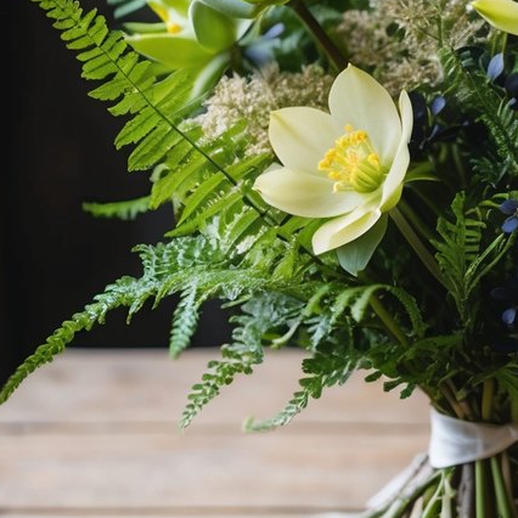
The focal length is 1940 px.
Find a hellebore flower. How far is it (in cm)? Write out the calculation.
Location: (341, 162)
Edges: (313, 251), (371, 74)
Size in pixels = √((371 − 313)² + (251 − 74)²) = 186 px
True size ≈ 6.6 cm
Distance = focal length × true size / size in pixels = 1940 × 6.6 / 186 = 68.8 cm
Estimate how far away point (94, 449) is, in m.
0.98
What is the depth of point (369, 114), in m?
0.70
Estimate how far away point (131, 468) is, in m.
0.96
